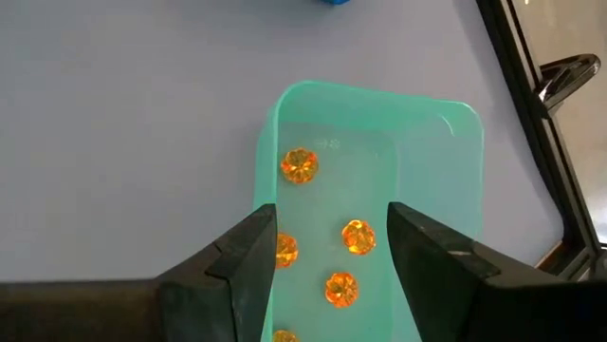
Query: Estimate the distance that separates pixel (292, 16) and pixel (250, 312). I need it in millimetres. No need to be exact. Format: JSON
Result: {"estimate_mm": 188}
Query: Estimate the distance that separates the teal bin at (455, 171) and pixel (373, 19). I need it in millimetres. No need to be exact. Format: JSON
Result: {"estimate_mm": 126}
Query: Estimate the distance that separates pixel (425, 180) and pixel (106, 194). I need it in millimetres. No need to be exact. Format: JSON
Result: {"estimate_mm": 195}
Query: Estimate the distance that separates pixel (380, 325) and pixel (574, 210). I need it in millimetres. No need to be exact. Format: JSON
Result: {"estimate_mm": 222}
Query: If I'm looking through this camera, how far away is the teal bin at (455, 171)? I need it in millimetres. No need to be exact. Format: JSON
Result: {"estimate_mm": 186}
Query: What is the depth value of pixel (574, 210)? I need it in millimetres. No need to be exact. Format: JSON
Result: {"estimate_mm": 287}
